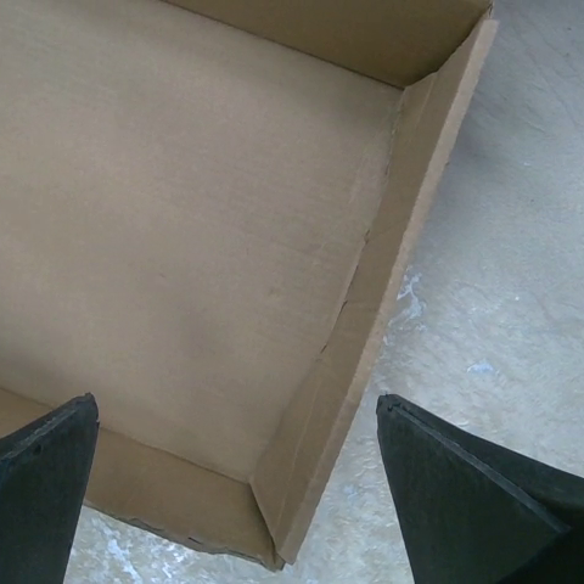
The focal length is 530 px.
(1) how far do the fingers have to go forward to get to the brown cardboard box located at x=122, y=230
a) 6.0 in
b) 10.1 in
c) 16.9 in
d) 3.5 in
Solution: d
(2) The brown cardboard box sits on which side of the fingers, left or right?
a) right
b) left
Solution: b
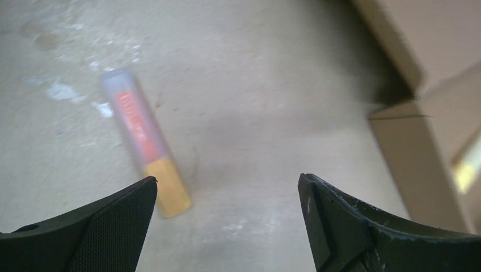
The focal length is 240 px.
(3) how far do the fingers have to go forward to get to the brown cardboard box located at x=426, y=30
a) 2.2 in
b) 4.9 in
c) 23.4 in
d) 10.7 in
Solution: b
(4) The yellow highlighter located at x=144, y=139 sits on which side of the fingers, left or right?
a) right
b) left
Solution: b
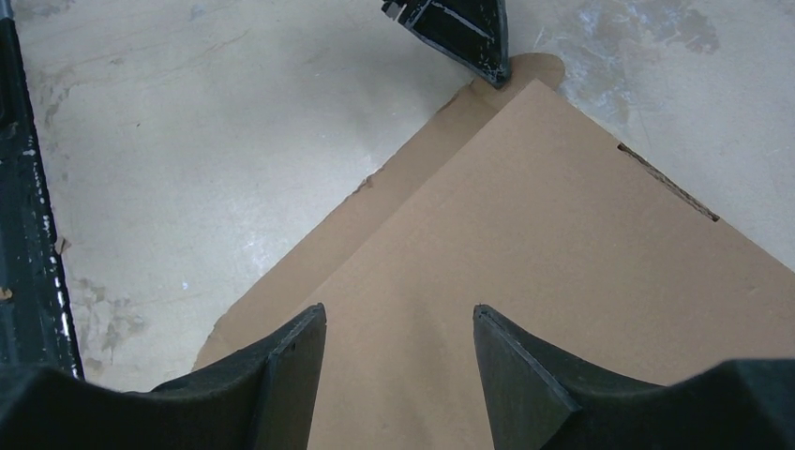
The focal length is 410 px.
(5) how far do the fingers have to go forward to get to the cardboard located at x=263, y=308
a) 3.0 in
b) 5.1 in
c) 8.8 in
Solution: a
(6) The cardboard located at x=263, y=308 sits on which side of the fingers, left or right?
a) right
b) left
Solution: b
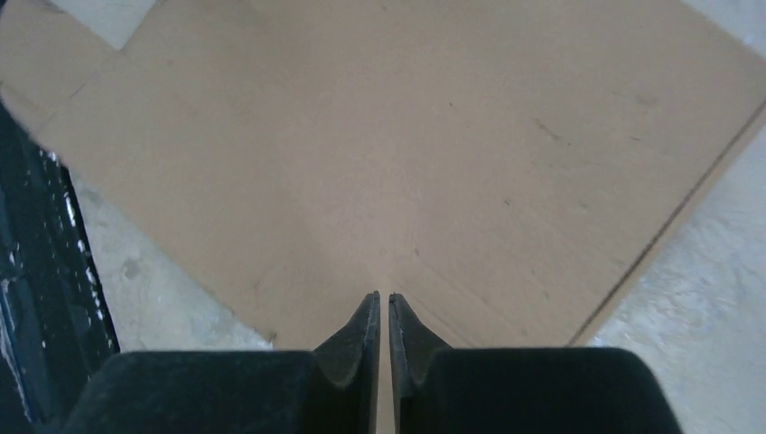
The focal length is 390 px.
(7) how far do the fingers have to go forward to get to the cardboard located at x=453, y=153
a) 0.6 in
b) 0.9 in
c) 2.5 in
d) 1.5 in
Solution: c
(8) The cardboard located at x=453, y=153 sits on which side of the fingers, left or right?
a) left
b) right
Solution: b
